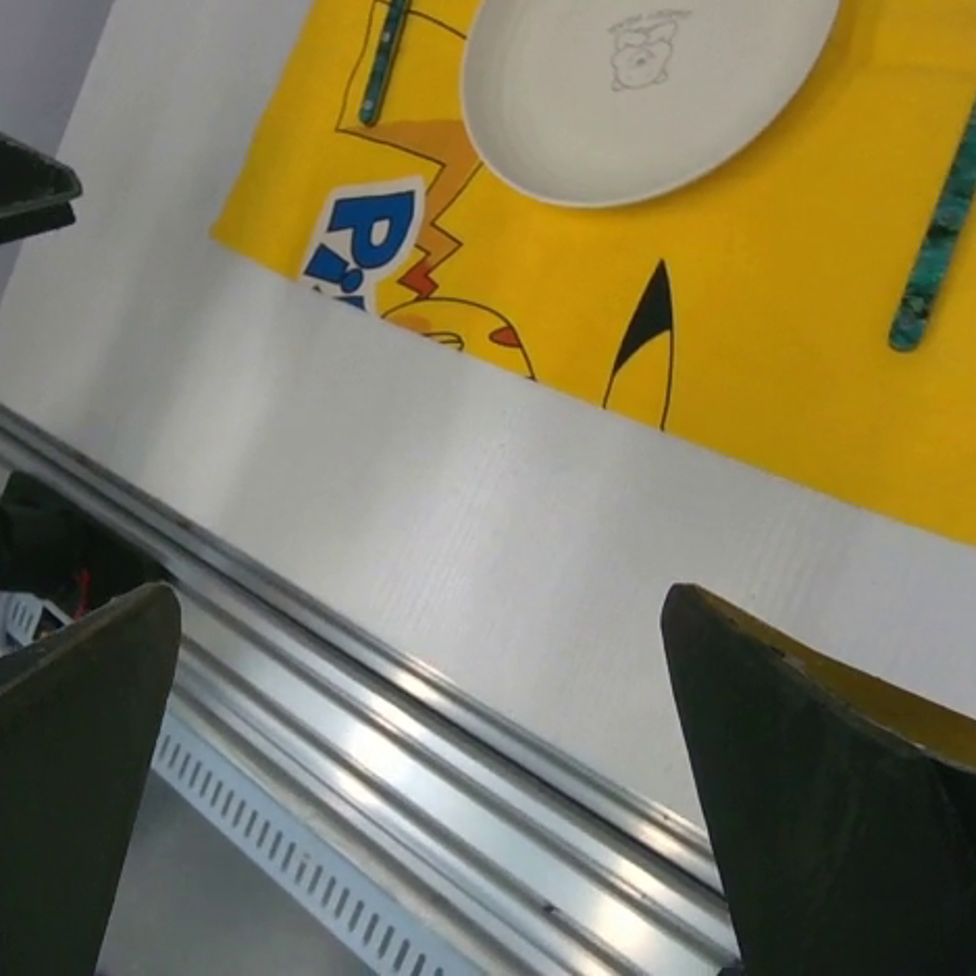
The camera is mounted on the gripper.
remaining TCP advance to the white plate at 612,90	36.2cm
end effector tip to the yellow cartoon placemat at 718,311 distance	29.7cm
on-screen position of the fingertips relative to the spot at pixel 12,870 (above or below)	Above
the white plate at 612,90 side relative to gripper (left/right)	Right
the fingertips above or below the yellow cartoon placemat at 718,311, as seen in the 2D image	Below
